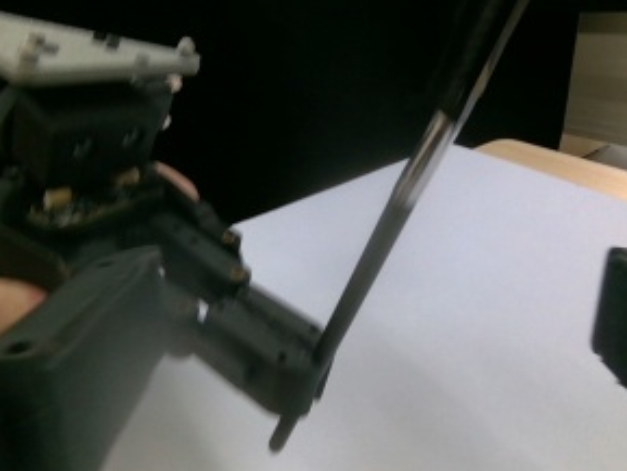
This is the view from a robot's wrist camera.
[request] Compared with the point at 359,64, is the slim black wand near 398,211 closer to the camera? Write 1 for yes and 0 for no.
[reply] 1
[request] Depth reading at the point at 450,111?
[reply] 8.3 centimeters
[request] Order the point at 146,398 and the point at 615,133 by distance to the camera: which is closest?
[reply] The point at 146,398
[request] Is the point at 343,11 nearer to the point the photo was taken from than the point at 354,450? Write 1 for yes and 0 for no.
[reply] 0
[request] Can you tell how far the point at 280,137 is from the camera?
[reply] 90.8 centimeters
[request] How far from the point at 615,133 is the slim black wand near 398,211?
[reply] 170.6 centimeters
